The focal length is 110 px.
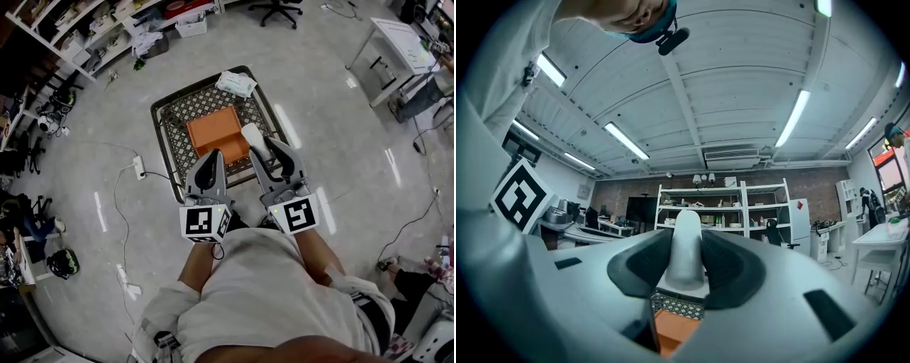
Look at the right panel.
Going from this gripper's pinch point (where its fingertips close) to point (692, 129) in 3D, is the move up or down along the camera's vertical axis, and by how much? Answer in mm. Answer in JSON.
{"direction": "up", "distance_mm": 924}

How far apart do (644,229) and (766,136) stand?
398.6 centimetres

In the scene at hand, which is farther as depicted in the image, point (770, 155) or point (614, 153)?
point (614, 153)

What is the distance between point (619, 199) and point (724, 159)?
153.88 inches

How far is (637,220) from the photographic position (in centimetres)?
280.1

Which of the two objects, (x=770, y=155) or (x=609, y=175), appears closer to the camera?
(x=770, y=155)

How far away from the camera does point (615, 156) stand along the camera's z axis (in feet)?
10.133

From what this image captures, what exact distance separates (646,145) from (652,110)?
112.6 centimetres

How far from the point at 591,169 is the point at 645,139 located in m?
3.561

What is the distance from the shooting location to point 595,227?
2387 mm

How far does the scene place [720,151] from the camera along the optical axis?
233.4 cm

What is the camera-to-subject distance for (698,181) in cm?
250.3

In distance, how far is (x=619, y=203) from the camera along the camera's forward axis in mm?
3656

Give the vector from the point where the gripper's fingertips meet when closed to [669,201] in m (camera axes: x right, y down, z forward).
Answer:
(-0.417, 0.547, 2.492)

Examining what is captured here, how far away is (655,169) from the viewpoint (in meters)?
3.812

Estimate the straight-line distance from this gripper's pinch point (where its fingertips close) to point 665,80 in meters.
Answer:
1.799

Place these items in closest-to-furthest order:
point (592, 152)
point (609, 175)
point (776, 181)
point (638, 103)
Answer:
point (638, 103)
point (776, 181)
point (592, 152)
point (609, 175)

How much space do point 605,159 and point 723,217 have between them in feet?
13.594

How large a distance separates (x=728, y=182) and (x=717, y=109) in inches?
59.24

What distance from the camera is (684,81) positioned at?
1.197 metres

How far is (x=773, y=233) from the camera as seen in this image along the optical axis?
139.4cm

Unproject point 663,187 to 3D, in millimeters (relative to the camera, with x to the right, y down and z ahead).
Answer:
(-708, 318, 3380)

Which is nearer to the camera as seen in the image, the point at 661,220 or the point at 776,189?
the point at 776,189

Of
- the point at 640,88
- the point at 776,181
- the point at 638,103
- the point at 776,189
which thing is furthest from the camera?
the point at 776,181

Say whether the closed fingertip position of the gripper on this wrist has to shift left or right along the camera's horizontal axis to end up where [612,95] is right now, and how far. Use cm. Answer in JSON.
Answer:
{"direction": "left", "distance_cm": 123.5}

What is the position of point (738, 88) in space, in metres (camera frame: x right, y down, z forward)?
(0.753, -1.304, 1.193)

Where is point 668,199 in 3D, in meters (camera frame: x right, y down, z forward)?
(-0.514, 0.615, 3.028)
